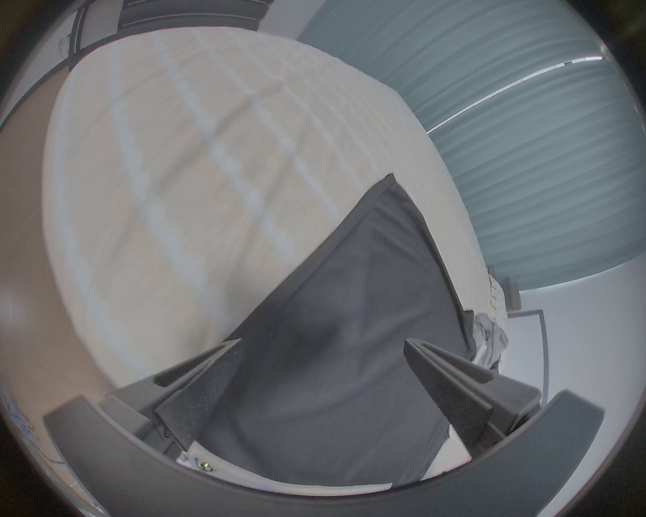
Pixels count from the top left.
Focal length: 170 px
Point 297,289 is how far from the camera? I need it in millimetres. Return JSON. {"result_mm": 148}
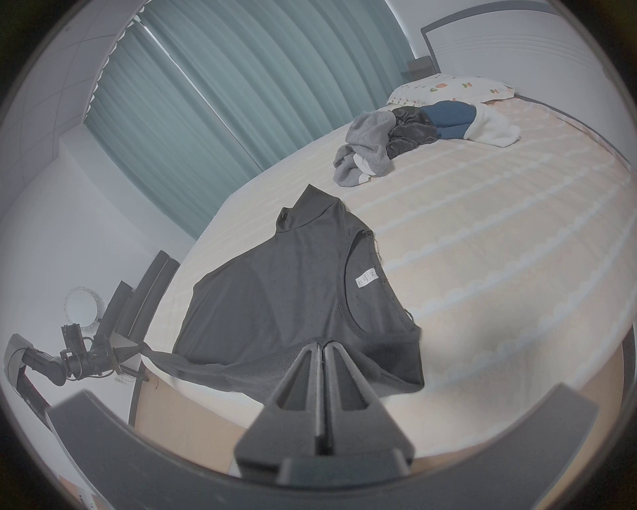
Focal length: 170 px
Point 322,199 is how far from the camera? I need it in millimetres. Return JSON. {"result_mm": 419}
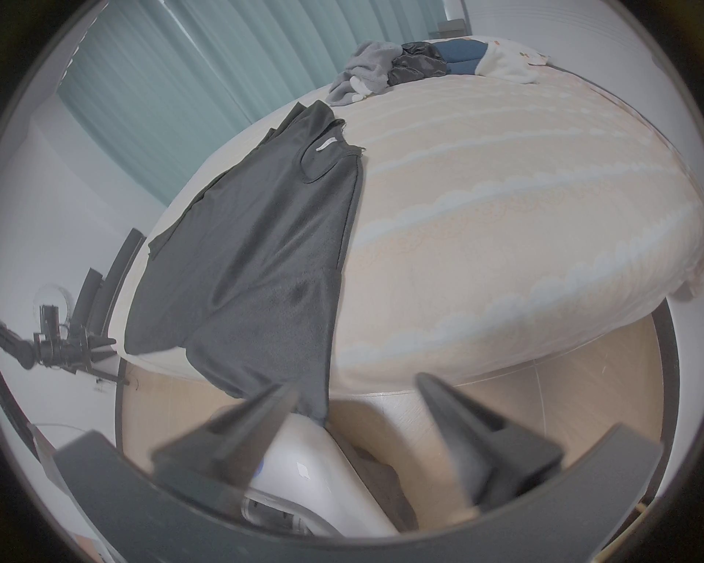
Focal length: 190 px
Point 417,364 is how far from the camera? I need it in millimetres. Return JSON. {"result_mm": 100}
